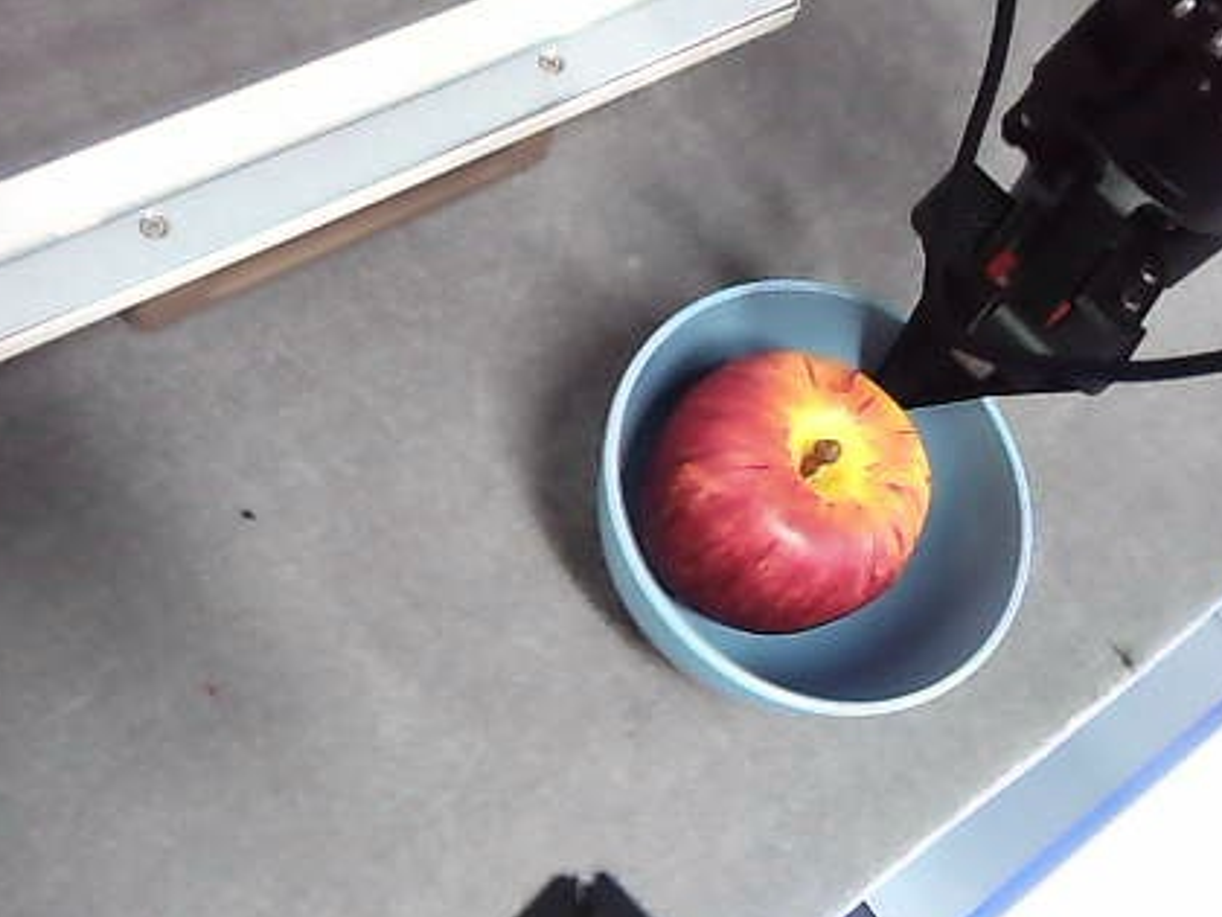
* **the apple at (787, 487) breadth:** 2.8 inches
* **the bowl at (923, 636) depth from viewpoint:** 14.1 inches
